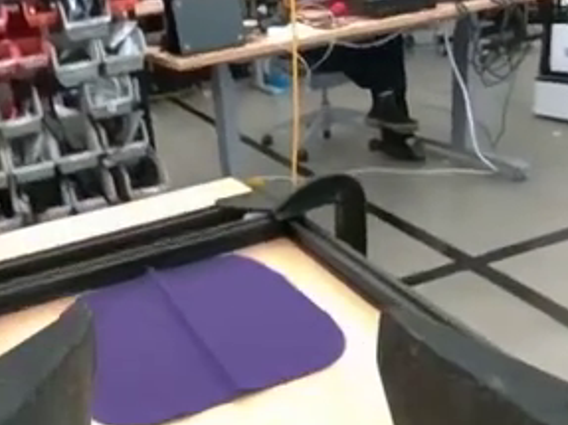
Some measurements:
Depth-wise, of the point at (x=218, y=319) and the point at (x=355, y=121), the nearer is the point at (x=218, y=319).
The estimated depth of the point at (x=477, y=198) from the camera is 2.77 m.
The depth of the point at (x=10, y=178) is 2.01 m.
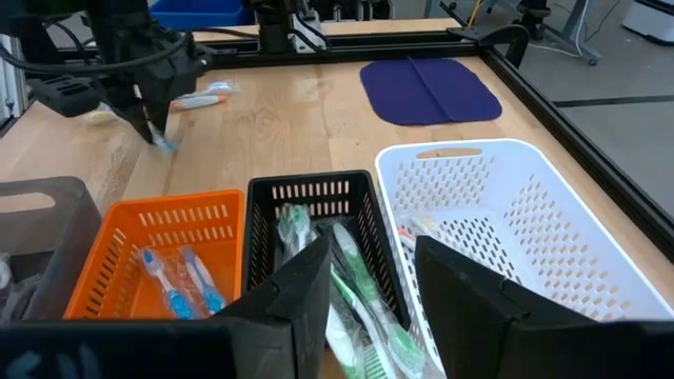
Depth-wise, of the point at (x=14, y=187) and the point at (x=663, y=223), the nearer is the point at (x=14, y=187).
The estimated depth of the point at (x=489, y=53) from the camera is 0.59 m.
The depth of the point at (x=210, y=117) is 0.47 m.
